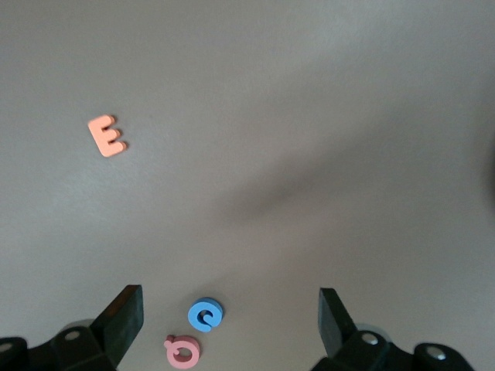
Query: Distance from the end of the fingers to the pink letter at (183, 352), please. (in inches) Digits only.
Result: 7.2
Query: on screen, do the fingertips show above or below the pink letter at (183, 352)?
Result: above
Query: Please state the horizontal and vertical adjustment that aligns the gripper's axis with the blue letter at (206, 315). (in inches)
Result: left by 1.2; down by 2.8
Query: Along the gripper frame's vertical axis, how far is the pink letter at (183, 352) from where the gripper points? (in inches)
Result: down by 4.5
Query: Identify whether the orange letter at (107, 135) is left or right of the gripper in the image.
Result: left
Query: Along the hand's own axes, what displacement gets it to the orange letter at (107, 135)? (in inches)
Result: left by 4.3; up by 3.9; forward by 3.7
